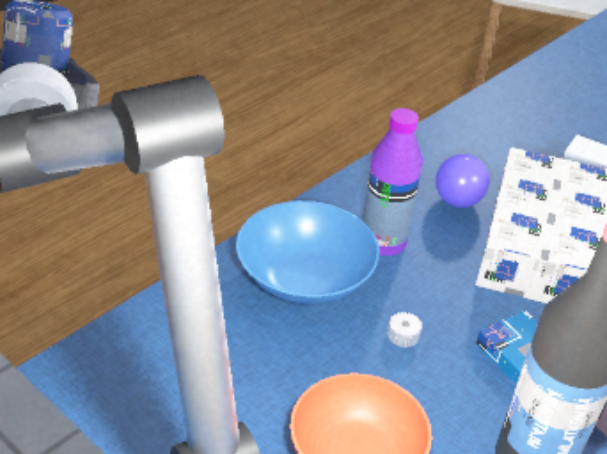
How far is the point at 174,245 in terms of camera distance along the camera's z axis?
0.633 meters

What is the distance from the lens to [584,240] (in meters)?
1.059

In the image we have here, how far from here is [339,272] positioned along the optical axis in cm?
107.5

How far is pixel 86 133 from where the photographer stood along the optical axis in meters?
0.628

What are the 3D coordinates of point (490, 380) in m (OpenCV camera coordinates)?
(0.195, 0.160, 0.973)

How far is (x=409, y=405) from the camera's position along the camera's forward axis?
2.941 ft

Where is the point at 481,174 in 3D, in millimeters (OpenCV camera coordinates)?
(217, -64, 1149)

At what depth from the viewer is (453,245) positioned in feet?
3.714

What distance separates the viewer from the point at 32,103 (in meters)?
0.724

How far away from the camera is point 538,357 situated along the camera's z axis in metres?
0.789

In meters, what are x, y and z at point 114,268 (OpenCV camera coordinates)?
(-0.478, 0.106, 2.355)

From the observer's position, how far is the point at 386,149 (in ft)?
3.376
